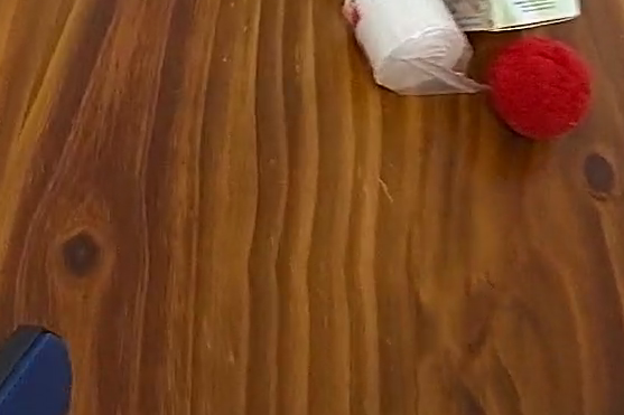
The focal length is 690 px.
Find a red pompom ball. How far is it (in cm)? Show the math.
Pixel: (537, 75)
Edge pixels: (503, 50), (577, 124)
Apparent size = √((577 - 503)² + (124 - 50)²) = 105 px
Real size ≈ 4.2 cm
Distance from the camera = focal length × real size / apparent size = 690 × 4.2 / 105 = 27.6 cm
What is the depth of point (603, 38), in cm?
32.7
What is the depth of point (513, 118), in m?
0.268
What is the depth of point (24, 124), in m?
0.240
